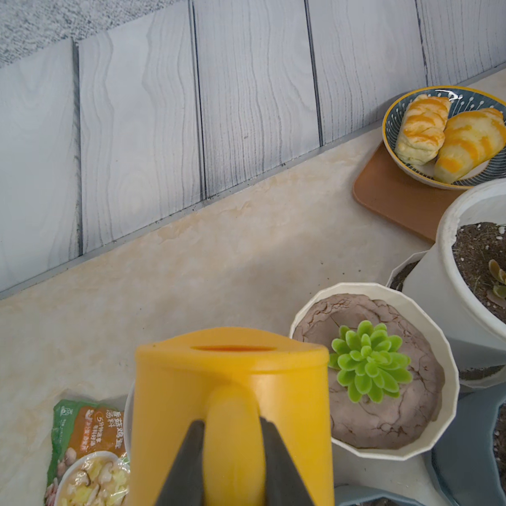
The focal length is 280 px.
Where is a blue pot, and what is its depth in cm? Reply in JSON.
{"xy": [465, 468], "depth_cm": 22.9}
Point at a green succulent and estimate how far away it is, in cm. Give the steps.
Location: (370, 366)
Endpoints: (336, 369), (404, 354)
Size in pixels = √((404 - 336)² + (369 - 354)²) = 70 px
Physical size ≈ 5.6 cm
Depth = focal length · physical size / size in pixels = 280 · 5.6 / 70 = 22.4 cm
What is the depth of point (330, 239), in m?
0.429
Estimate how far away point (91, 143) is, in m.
0.355
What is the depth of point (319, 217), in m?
0.446
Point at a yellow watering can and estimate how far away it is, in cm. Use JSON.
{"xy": [232, 443], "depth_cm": 6.3}
